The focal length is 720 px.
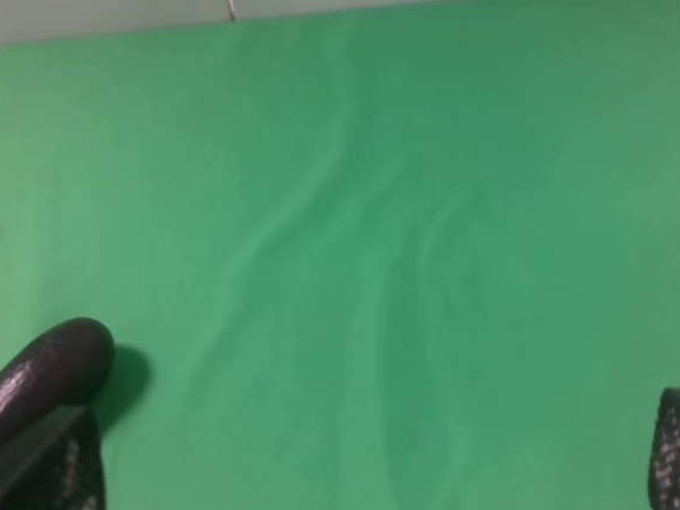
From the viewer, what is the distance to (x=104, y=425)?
1.277 ft

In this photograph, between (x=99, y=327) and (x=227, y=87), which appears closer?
(x=99, y=327)

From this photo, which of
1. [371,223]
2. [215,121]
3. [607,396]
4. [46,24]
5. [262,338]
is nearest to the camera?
[607,396]

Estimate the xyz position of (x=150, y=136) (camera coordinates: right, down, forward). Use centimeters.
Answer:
(-14.2, -8.9, 54.4)

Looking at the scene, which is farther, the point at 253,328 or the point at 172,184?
the point at 172,184

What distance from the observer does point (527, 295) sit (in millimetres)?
433

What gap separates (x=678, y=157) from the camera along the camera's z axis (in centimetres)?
50.5

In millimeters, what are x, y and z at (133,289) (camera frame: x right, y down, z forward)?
(-127, 22, 449)

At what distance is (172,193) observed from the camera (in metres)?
0.503

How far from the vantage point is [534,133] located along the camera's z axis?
0.527m

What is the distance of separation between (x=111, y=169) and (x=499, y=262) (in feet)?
0.926

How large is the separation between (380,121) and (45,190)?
0.246 m

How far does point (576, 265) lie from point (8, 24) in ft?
1.649

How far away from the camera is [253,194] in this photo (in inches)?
19.63

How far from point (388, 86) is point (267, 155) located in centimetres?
11.9

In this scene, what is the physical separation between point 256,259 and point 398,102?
184 mm

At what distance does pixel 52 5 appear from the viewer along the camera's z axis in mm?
608

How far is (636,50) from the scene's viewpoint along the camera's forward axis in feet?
1.928

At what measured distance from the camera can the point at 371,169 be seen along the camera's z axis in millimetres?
509

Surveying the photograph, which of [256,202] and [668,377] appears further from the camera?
[256,202]

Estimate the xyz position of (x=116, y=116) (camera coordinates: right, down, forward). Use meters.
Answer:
(-0.173, -0.107, 0.561)

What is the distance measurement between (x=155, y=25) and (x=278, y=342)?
353 mm

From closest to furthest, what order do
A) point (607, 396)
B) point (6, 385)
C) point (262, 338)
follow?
point (6, 385) → point (607, 396) → point (262, 338)
